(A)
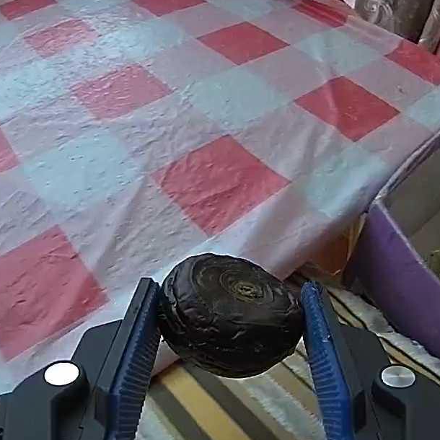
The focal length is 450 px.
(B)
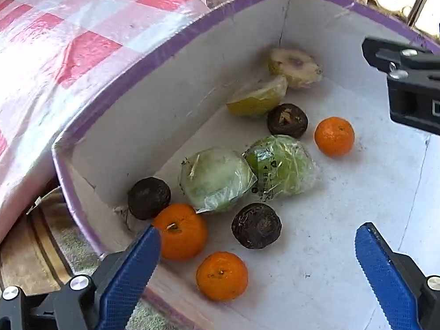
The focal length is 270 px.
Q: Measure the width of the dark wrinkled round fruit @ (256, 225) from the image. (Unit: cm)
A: 4 centimeters.
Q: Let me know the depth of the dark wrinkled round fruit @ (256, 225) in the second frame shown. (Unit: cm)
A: 20 centimeters.
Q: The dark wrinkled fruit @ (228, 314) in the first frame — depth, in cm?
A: 11 centimeters.
